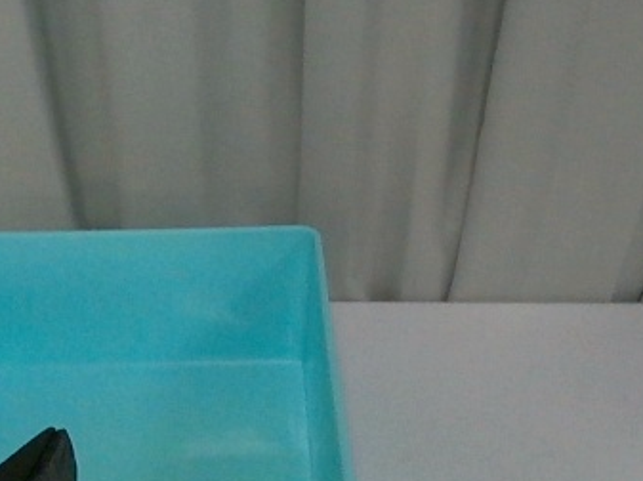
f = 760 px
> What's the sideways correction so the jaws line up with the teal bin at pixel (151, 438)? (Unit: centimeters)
left 9.7 cm
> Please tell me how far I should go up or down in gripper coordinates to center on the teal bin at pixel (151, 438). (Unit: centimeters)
down 24.3 cm
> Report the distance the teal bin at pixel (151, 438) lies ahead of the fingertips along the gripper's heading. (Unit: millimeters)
268 mm
